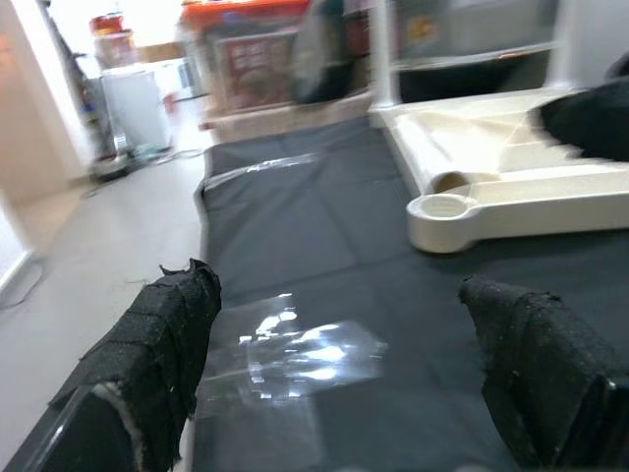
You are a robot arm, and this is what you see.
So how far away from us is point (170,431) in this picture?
7.3 cm.
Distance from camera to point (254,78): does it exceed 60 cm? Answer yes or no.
Yes.
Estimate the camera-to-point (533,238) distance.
36.4 cm.
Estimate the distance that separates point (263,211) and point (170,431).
42.7 cm.
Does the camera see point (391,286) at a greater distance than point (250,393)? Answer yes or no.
Yes.
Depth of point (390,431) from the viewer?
21.7 cm.
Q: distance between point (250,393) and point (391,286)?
14.2 cm.
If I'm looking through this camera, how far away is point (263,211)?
49.3 cm.
